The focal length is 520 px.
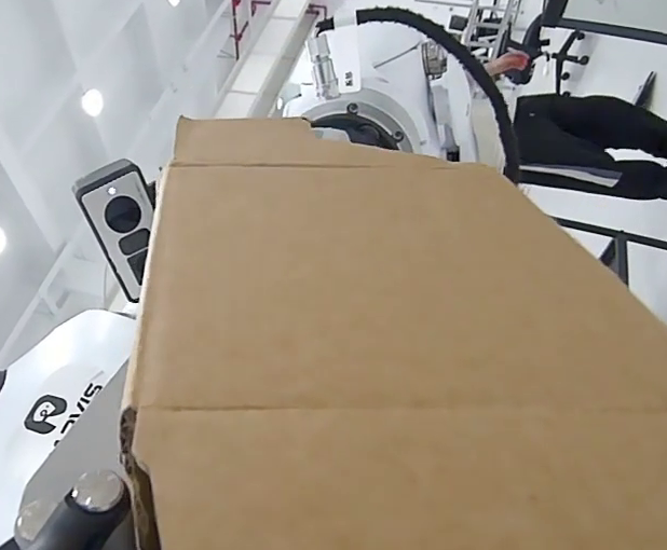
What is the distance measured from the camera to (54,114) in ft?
15.039

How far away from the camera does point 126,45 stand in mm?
5364

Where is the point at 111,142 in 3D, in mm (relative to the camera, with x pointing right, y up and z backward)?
(-2243, 1349, -5234)

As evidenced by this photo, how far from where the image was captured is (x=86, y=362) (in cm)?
37.6

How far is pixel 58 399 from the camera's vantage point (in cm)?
34.5

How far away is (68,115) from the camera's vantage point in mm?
4767

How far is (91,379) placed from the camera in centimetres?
35.9

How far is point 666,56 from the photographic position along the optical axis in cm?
302.1

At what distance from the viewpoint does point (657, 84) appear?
300.9 cm

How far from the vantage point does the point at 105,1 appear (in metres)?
5.130
